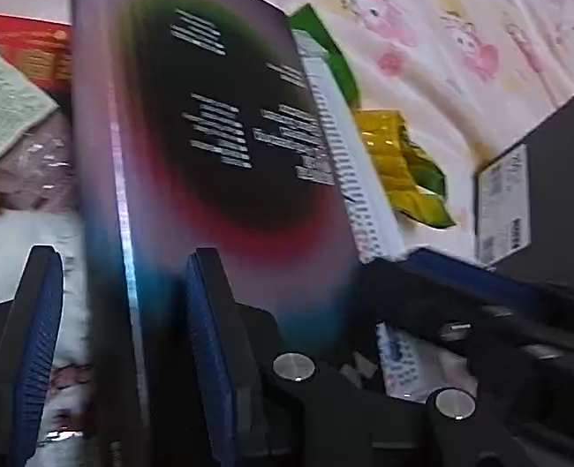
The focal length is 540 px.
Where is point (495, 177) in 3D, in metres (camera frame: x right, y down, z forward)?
(0.162, -0.035, 0.393)

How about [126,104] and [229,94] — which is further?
[229,94]

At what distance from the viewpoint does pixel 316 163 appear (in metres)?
0.19

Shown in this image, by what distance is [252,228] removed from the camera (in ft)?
0.49

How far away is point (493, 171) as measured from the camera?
39.8cm

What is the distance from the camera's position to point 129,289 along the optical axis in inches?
4.53

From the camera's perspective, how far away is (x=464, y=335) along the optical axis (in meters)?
0.14

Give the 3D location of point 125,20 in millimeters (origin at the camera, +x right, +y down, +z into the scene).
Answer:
(-44, -60, 141)

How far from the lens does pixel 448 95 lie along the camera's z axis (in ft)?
1.30

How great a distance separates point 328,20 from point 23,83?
0.24 metres

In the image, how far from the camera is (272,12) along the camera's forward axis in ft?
0.68

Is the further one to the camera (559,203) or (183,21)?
(559,203)

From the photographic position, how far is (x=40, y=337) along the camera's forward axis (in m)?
0.09

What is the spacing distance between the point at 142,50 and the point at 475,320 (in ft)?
0.38

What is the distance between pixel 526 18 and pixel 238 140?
0.63 meters

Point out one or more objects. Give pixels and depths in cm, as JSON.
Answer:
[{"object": "dark open container", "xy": [555, 203], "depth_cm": 32.8}, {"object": "red packet", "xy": [24, 45], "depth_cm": 18.7}, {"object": "dark rainbow-ringed circle", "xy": [209, 186], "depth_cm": 14.3}]

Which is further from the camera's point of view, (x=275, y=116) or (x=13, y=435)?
(x=275, y=116)

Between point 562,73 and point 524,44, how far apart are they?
0.282 feet
